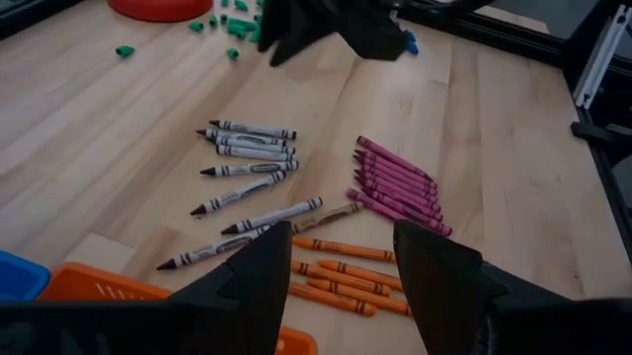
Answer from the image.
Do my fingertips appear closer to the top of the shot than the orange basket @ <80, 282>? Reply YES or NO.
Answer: YES.
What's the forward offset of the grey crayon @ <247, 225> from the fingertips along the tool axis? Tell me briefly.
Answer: 5.7 inches ahead.
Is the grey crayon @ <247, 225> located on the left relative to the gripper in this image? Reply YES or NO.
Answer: YES
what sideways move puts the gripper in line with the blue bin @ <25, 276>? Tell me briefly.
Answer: For the blue bin @ <25, 276>: 6.8 inches left.
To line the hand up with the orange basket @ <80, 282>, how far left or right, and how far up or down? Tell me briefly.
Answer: You'd go 5.7 inches left and 2.4 inches down.
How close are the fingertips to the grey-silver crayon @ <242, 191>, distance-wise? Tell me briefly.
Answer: About 7.7 inches from the grey-silver crayon @ <242, 191>.
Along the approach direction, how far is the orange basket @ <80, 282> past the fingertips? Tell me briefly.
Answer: 2.0 inches in the pointing direction.
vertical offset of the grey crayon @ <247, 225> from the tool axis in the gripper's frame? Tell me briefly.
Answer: It's 2.8 inches down in the gripper's frame.
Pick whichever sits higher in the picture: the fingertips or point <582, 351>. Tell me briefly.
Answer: In the picture, the fingertips appear higher than point <582, 351>.
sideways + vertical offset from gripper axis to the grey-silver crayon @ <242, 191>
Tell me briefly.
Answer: Shift 3.1 inches left and 2.1 inches down.
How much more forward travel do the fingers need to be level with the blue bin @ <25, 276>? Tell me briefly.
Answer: The blue bin @ <25, 276>: 1.9 inches.
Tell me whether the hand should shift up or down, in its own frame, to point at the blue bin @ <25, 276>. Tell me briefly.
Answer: It's down in the gripper's frame.
